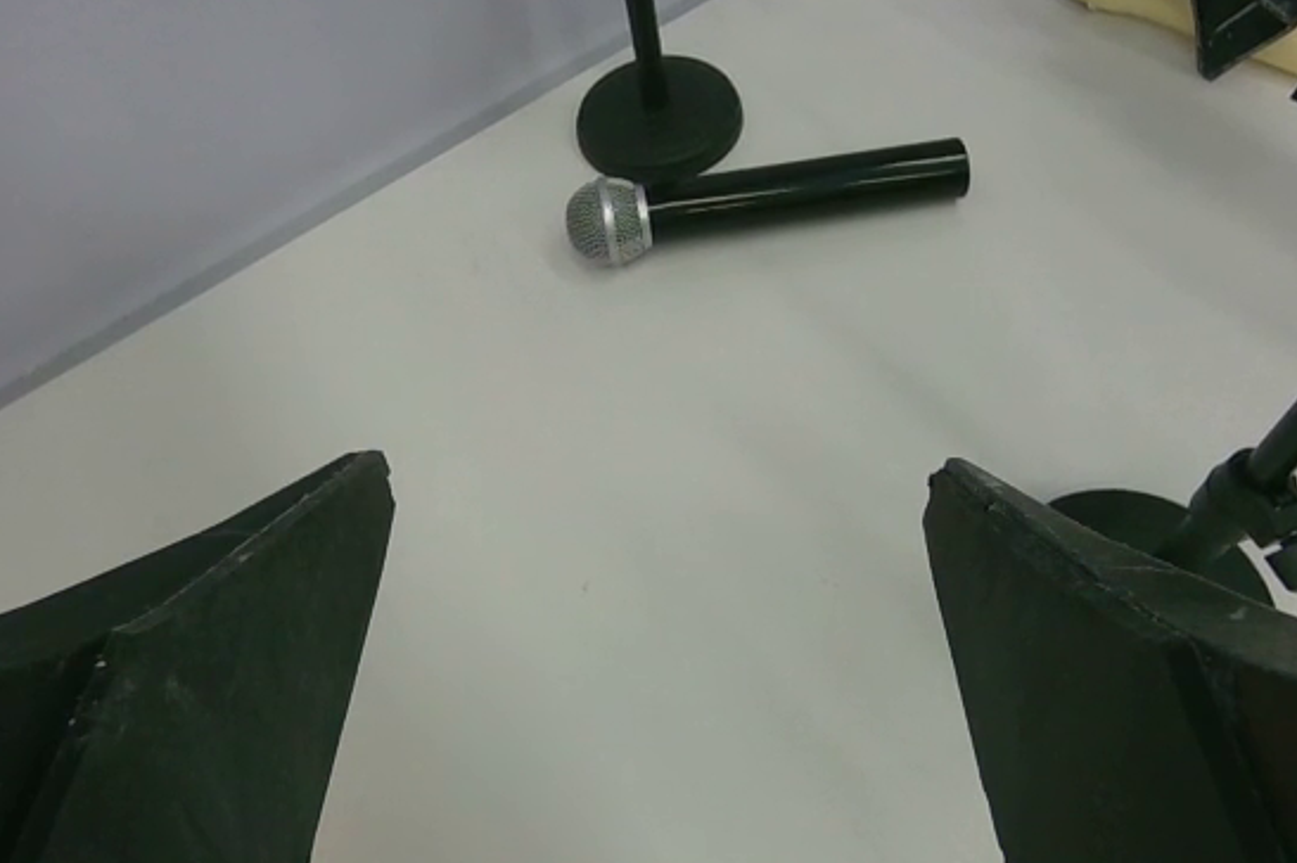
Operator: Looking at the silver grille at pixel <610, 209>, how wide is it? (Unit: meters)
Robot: 0.046 m
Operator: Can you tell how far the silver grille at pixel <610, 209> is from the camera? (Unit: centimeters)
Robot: 51.6 cm
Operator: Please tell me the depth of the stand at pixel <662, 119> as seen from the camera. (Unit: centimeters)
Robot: 59.5 cm
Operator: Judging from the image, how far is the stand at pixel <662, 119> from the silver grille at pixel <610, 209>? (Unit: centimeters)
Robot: 11.0 cm
